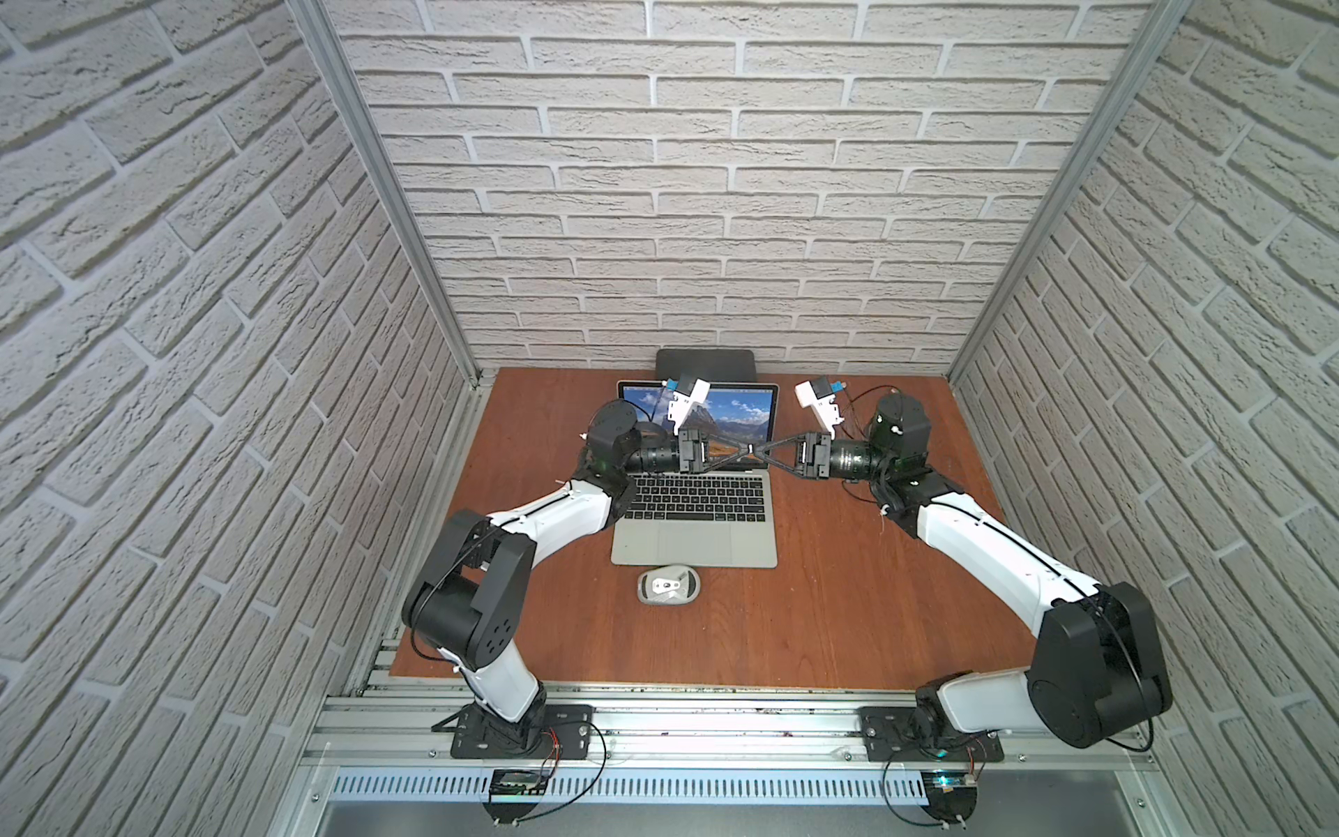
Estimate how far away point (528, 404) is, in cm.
116.7
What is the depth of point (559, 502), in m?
0.599
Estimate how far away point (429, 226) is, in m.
0.972
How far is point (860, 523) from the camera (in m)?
0.983
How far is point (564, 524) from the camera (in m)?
0.577
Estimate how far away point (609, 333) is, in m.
1.180
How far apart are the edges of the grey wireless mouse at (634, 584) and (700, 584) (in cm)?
11.3
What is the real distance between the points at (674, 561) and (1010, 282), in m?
0.875
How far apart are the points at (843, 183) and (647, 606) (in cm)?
83.0
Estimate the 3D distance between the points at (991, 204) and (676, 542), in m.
0.859
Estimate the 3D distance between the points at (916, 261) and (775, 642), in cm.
79.1
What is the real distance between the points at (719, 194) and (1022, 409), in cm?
74.2
